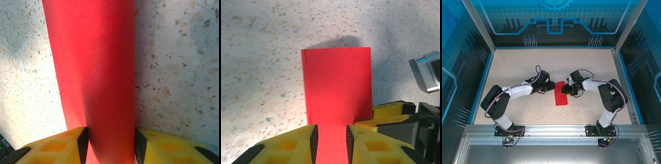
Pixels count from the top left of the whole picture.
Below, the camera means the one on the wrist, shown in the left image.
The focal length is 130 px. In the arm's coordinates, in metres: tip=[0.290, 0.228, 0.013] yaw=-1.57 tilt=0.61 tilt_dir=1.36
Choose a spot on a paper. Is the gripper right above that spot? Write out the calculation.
Paper: pixel (95, 68)
Going straight down, the gripper lands at: (111, 132)
Offset right in the image ≈ 0.003 m
Offset up in the image ≈ 0.050 m
Image right, in the arm's axes = (cos(yaw), sin(yaw)) = (cos(-1.57), sin(-1.57)) = (0.001, -1.000)
Image up, in the arm's axes = (-sin(yaw), cos(yaw)) = (1.000, 0.001)
Move = offset right * image right + offset up * image up = 0.003 * (0.001, -1.000) + 0.050 * (1.000, 0.001) = (0.050, -0.003) m
New position = tip + move = (0.290, 0.228) + (0.050, -0.003) = (0.340, 0.225) m
Length of the move = sqrt(0.050^2 + (-0.003)^2) = 0.050 m
Lined up (within 0.02 m)? 0.050 >= 0.02, so no
